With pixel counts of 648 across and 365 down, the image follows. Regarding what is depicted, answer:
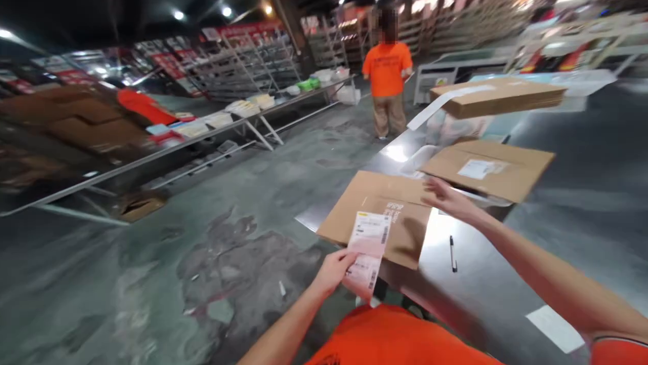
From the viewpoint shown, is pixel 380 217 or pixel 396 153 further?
pixel 396 153

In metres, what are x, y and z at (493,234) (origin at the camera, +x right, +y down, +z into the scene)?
(0.294, 0.121, 0.241)

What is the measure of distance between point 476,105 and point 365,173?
529 mm

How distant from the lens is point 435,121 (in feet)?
2.421

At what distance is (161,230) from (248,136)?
247.7 centimetres

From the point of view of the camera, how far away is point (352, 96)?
10.988ft

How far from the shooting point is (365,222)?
1.156 ft

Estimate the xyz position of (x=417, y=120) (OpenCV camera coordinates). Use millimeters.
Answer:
(445, -392, 723)

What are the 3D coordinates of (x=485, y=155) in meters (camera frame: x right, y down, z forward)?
(0.642, -0.140, 0.561)

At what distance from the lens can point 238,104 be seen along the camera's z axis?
7.714 feet

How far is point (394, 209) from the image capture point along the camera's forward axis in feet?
1.656

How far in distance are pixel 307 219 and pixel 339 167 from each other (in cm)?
90.3

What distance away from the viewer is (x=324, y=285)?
31.9 centimetres

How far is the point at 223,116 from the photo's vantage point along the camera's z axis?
2203 mm

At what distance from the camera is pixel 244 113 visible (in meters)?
2.301

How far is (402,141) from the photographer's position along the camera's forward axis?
1.092 meters

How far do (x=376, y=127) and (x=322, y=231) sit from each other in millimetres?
2173

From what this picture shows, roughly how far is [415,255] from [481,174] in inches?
16.97

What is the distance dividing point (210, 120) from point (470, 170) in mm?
2637

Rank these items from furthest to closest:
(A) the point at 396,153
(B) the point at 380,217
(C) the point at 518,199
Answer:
(A) the point at 396,153 > (C) the point at 518,199 > (B) the point at 380,217

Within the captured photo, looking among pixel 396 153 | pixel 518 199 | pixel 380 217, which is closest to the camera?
pixel 380 217
